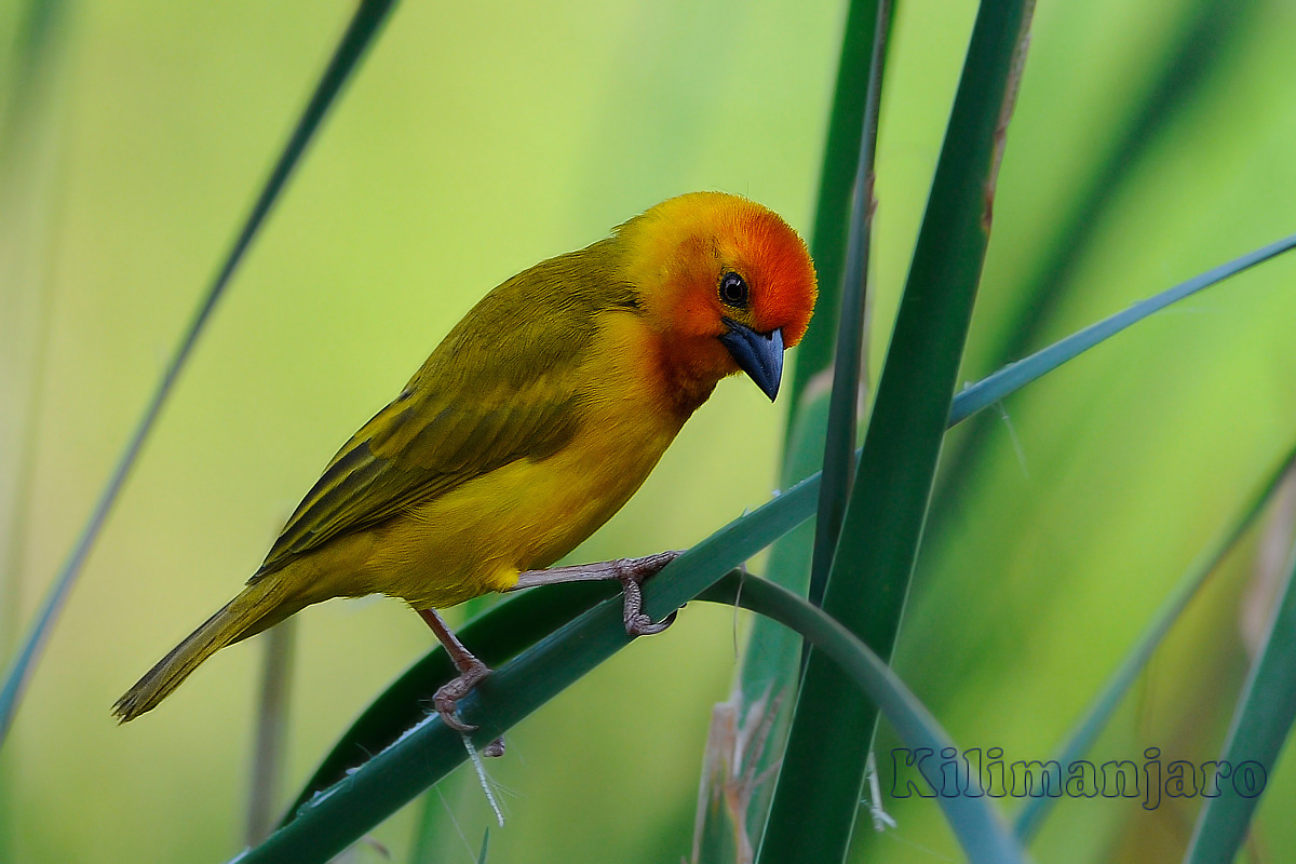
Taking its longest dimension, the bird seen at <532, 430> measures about 13.5 cm.
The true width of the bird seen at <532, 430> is 5.9 cm.
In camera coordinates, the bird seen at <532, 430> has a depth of 23.2 cm.
